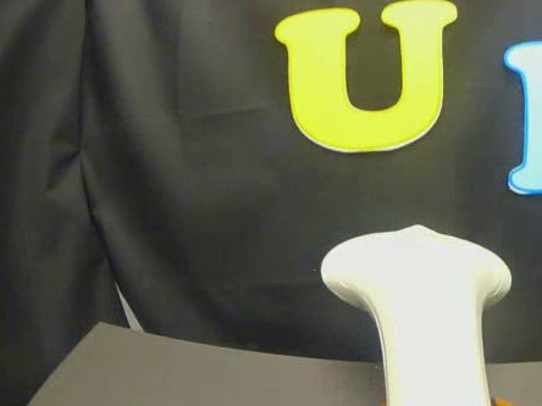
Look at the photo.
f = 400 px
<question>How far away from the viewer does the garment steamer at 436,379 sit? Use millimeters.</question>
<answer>104 millimeters</answer>
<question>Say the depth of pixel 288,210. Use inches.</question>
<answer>29.8 inches</answer>
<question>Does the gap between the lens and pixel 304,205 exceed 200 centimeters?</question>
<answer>no</answer>
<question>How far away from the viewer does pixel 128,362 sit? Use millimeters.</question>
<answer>348 millimeters</answer>
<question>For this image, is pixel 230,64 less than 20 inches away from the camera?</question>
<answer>no</answer>
